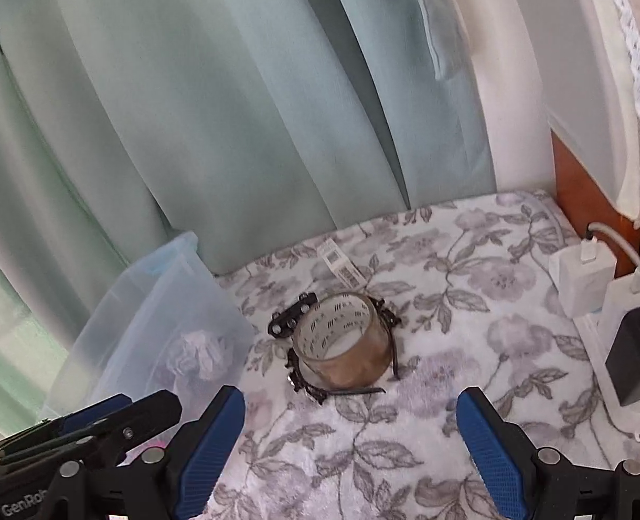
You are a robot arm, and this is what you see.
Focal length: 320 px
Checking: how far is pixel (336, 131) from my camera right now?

0.367m

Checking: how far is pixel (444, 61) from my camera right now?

0.251m

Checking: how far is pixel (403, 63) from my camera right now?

0.300m

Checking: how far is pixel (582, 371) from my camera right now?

0.181m

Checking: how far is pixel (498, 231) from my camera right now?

0.349m

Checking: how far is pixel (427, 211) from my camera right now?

0.436m

